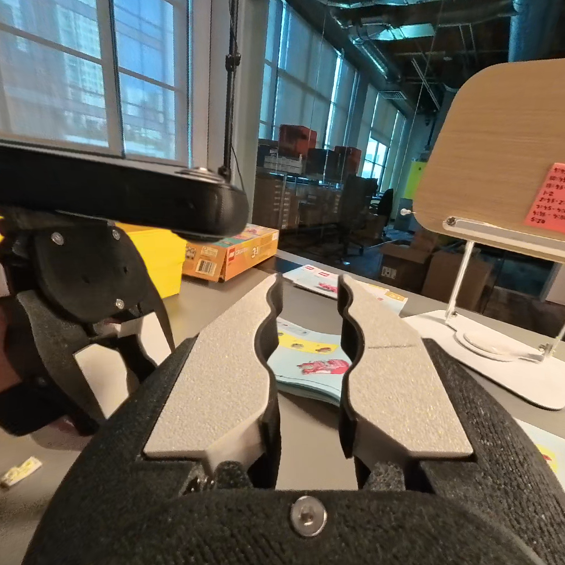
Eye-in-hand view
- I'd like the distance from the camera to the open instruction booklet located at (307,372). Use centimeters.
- 29.1 centimeters
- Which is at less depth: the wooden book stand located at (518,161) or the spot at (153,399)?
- The spot at (153,399)
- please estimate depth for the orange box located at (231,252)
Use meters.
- 0.533 meters
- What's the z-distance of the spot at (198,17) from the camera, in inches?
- 128.3 inches
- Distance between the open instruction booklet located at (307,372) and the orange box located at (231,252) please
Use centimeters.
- 29.8 centimeters
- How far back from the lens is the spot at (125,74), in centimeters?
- 297.1 centimeters
